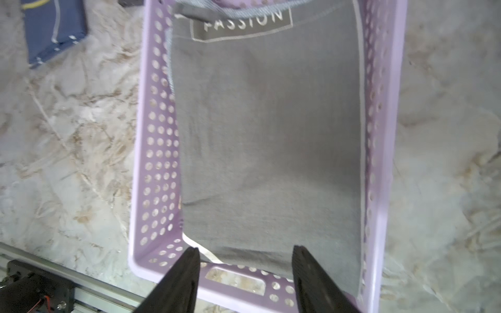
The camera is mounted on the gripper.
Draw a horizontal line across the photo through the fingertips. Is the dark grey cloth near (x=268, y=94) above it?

yes

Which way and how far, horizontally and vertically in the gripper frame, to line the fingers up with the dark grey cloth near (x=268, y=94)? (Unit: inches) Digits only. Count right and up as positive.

[0.8, 2.4]

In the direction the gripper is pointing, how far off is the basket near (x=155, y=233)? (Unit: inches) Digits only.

3.9

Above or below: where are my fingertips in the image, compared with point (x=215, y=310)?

above

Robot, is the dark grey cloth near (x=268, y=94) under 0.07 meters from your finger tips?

no

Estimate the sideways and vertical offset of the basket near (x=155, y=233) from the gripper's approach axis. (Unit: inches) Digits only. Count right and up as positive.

[-4.8, -3.9]

